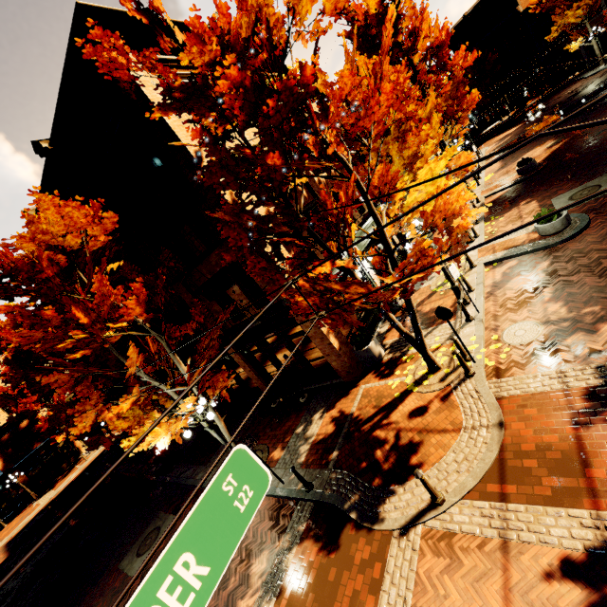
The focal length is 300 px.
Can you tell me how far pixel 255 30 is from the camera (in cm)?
646

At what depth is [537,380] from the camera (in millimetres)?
7047

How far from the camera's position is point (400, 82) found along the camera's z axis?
6.51m

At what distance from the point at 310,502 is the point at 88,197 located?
14933mm

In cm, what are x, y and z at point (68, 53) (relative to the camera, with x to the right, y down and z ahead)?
(-694, -739, 897)

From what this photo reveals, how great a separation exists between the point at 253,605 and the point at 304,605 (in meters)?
1.52

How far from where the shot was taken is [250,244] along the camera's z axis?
7.47 meters

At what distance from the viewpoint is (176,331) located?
1148 centimetres

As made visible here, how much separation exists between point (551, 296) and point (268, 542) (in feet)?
34.8

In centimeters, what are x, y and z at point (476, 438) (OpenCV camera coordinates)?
(387, 302, 678)

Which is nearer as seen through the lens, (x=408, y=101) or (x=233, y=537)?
(x=233, y=537)

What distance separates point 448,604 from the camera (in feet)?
15.9

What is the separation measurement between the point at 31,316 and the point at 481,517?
36.5 feet

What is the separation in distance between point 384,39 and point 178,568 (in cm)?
730

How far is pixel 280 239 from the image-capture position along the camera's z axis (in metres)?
8.41

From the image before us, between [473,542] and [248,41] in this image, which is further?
[248,41]

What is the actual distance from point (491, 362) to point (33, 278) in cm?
1261

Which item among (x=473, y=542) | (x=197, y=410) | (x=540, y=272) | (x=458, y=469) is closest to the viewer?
(x=473, y=542)

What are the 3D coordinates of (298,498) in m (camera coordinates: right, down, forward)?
(-0.15, 5.50, 8.56)

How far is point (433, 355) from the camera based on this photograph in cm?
993

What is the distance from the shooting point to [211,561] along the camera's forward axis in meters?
2.09

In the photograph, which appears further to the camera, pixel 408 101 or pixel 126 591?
pixel 408 101

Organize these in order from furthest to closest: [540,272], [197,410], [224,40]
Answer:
[540,272], [197,410], [224,40]
